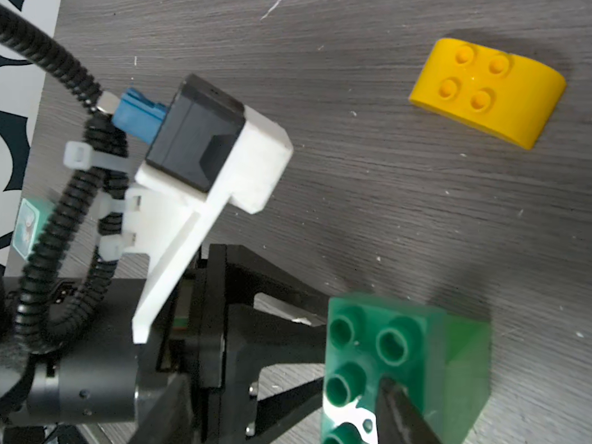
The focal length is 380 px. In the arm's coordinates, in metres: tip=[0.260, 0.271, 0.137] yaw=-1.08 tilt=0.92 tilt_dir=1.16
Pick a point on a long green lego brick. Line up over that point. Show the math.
Long green lego brick: pixel (392, 338)
Where the gripper would land: (344, 373)
Offset right in the picture ~ 0.015 m
Offset up in the picture ~ 0.010 m
Picture right, in the arm's axes = (cos(yaw), sin(yaw)) = (cos(-1.08), sin(-1.08)) = (0.471, -0.882)
Picture up, in the arm's axes = (-sin(yaw), cos(yaw)) = (0.882, 0.471)
Move = offset right * picture right + offset up * picture up = 0.015 * (0.471, -0.882) + 0.010 * (0.882, 0.471) = (0.016, -0.009) m
New position = tip + move = (0.260, 0.271) + (0.016, -0.009) = (0.276, 0.262) m
Length of the move = sqrt(0.016**2 + (-0.009)**2) = 0.018 m
Already lined up (within 0.02 m)? 0.018 < 0.02, so yes
